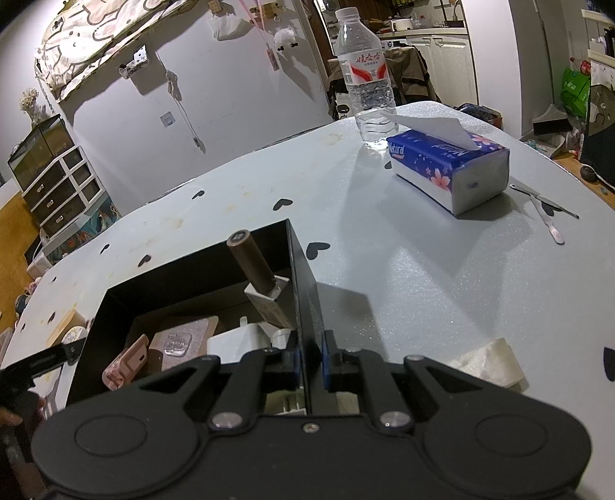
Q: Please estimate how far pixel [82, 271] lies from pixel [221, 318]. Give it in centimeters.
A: 48.4 cm
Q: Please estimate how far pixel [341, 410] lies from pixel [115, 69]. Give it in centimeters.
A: 138.1 cm
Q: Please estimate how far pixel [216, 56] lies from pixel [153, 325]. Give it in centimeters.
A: 109.9 cm
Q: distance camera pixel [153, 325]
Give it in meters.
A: 0.259 m
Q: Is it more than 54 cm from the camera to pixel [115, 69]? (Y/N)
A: Y
